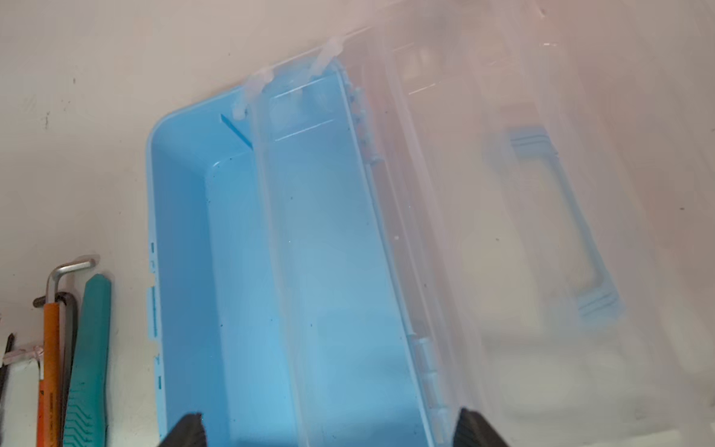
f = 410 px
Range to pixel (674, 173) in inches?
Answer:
11.0
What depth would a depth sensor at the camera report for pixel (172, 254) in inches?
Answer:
10.9
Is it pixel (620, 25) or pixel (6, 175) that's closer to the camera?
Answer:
pixel (620, 25)
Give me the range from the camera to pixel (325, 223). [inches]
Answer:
12.5
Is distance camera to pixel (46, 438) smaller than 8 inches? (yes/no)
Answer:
No.
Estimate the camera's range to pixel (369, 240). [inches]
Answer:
12.1
